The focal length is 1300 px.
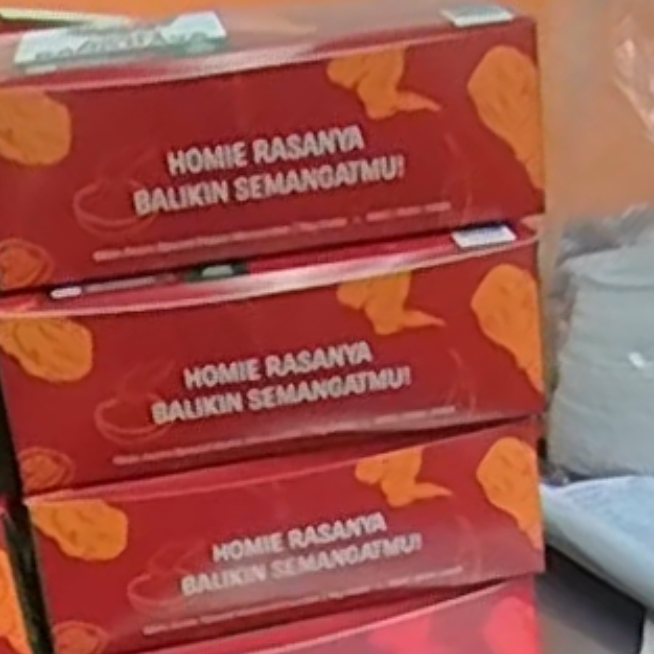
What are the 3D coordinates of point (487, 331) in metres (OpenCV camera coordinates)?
(0.051, 0.001, 0.415)

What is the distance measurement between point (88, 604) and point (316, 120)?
0.17 metres

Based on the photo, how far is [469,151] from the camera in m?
0.40

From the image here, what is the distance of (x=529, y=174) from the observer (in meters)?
0.41

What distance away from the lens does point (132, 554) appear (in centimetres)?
41.7

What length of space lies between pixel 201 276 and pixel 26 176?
6.0cm

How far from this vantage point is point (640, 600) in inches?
20.90

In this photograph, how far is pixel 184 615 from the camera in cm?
42.7

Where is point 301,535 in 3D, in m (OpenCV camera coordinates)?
(-0.008, 0.068, 0.423)

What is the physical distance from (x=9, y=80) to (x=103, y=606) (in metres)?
0.17

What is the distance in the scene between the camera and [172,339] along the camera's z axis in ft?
1.30

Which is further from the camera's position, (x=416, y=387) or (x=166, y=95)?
(x=416, y=387)

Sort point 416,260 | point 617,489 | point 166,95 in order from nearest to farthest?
point 166,95 < point 416,260 < point 617,489

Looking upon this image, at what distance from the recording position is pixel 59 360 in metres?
0.40

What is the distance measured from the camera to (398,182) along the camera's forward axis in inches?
15.84

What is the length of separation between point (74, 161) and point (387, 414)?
12.3 centimetres

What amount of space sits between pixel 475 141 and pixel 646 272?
0.30 meters

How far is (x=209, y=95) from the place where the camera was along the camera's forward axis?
0.38m

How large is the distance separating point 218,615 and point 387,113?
0.17m

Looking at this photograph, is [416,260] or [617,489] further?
[617,489]

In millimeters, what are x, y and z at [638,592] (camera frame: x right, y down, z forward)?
(131, 111, 533)

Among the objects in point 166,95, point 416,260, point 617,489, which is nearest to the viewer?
point 166,95
